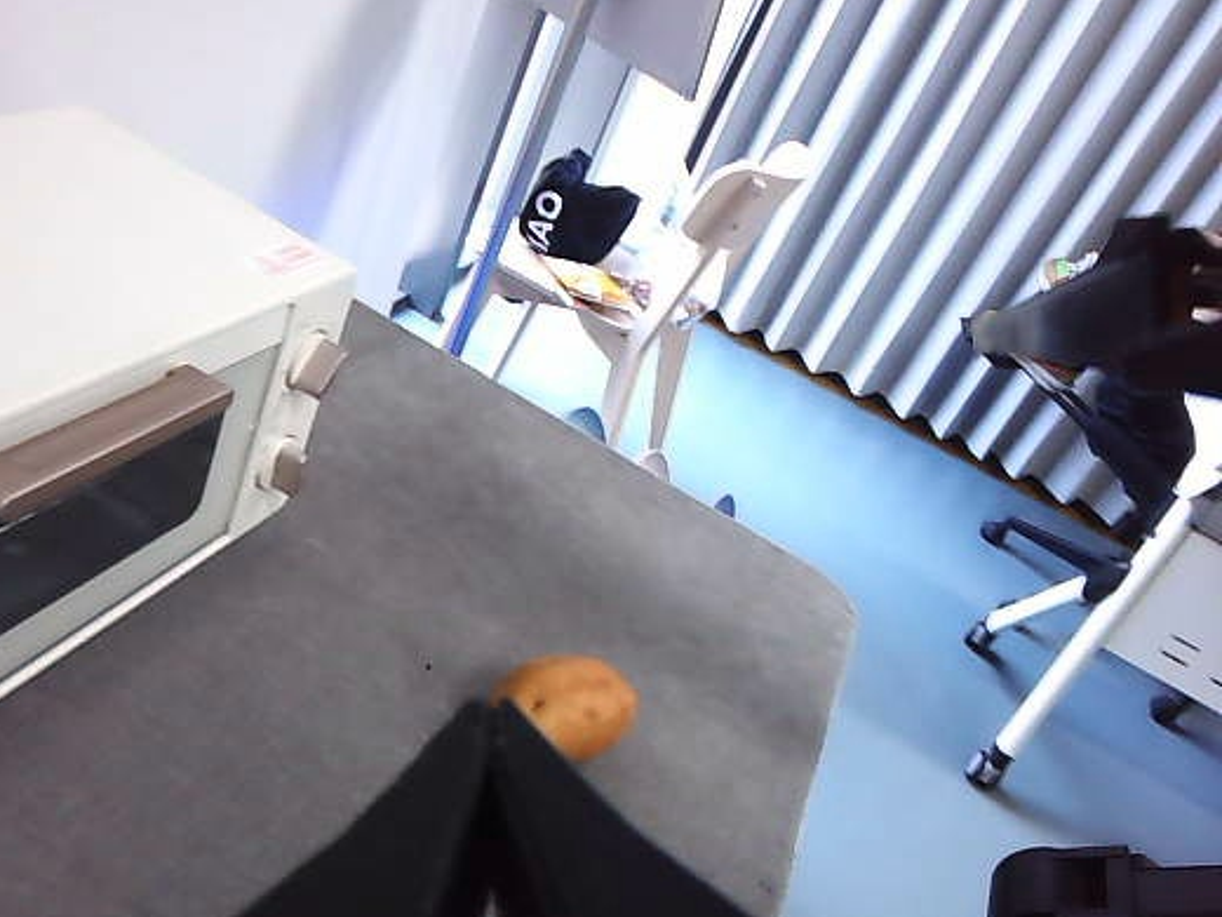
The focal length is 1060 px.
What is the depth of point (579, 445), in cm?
95.0
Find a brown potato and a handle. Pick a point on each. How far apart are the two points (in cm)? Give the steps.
Brown potato: pixel (576, 697), depth ≈ 61.3 cm
Handle: pixel (24, 478), depth ≈ 39.4 cm
Difference in the image plane ≈ 25.0 cm
Depth difference = 61.3 − 39.4 = 21.9 cm
Straight-line distance = √(difference in the image plane² + depth difference²) = √(25.0² + 21.9²) = 33.2 cm
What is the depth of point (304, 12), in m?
1.12
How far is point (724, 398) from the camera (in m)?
3.04
